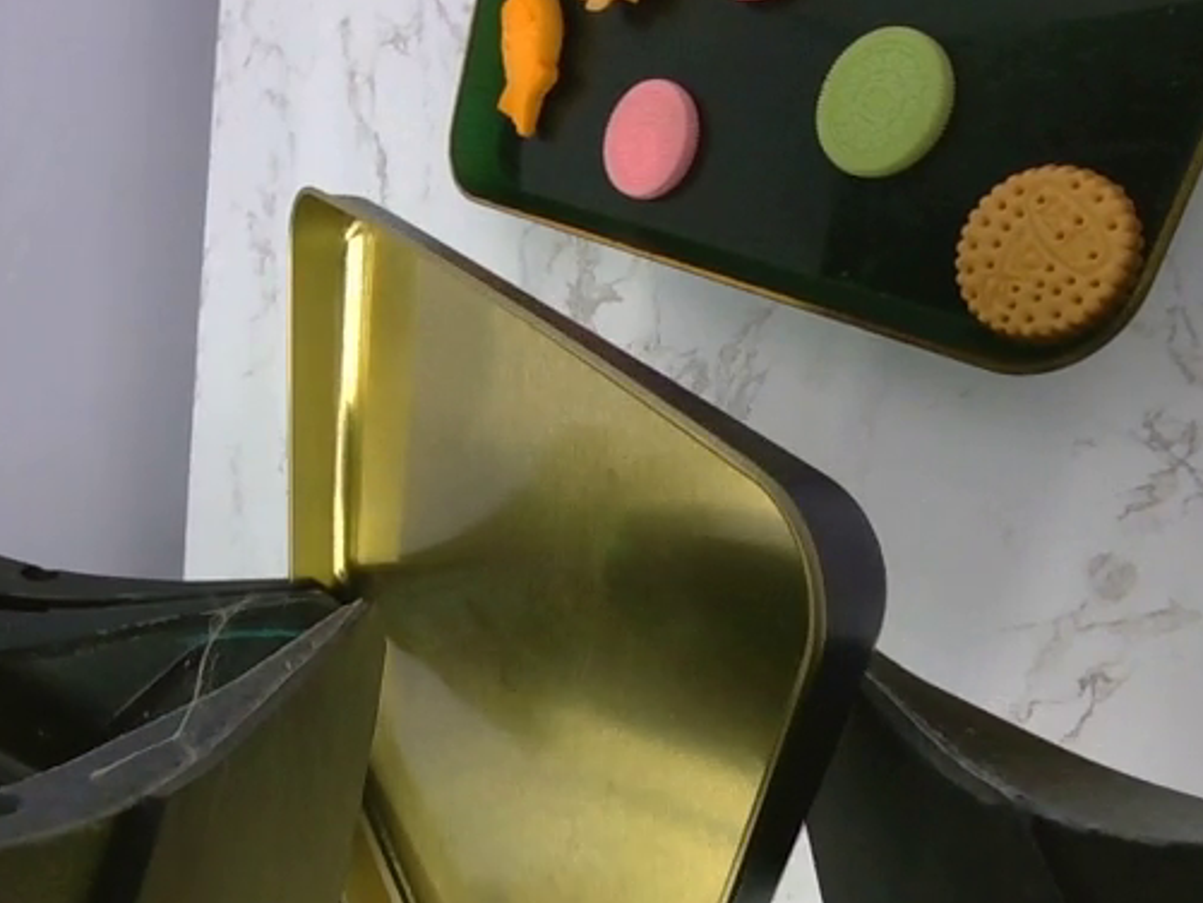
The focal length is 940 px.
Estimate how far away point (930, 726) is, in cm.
9.4
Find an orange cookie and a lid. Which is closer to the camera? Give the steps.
Orange cookie: at (1050, 255), depth ≈ 25.3 cm
Lid: at (627, 599), depth ≈ 14.3 cm
Compare the depths: 14.3 < 25.3
Closer: lid
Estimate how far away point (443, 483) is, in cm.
20.2
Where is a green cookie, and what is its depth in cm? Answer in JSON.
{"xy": [889, 90], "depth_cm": 28.8}
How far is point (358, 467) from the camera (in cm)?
24.4
